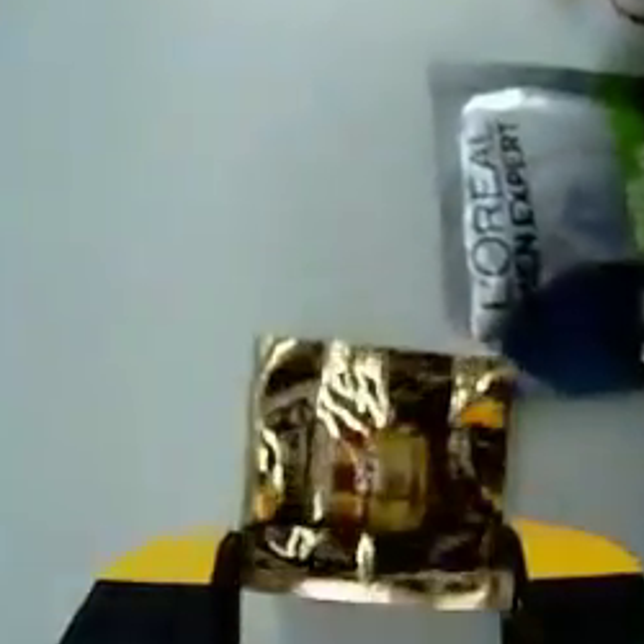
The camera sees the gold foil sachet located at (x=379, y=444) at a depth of 12.8 centimeters.
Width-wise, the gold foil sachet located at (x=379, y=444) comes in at 6.2 centimeters.
